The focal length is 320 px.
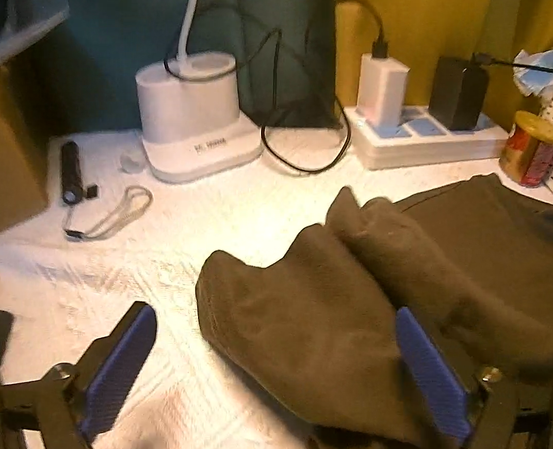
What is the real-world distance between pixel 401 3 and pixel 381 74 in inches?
2.86

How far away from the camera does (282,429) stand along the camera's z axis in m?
0.125

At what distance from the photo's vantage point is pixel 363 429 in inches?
3.70

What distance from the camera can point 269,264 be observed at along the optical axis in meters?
0.190

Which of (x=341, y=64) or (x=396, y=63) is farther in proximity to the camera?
(x=341, y=64)

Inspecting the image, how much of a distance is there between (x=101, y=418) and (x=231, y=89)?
26.2cm

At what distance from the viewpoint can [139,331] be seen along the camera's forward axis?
9.5 cm

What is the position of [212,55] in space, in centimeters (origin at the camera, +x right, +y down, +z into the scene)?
(-5.7, -15.0, 25.0)

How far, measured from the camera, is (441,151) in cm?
25.6

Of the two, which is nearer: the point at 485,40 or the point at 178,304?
the point at 178,304

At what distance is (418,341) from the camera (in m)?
0.089

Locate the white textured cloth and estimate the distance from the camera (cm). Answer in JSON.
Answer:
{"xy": [188, 404], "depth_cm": 13.1}

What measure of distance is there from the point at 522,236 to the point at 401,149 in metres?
0.126

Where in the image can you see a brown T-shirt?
(486,291)

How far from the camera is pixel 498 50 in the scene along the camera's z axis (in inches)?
9.48

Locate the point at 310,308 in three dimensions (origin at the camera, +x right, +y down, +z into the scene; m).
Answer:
(0.016, 0.040, 0.148)

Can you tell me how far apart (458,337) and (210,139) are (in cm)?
23.7

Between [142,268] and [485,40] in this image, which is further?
[485,40]
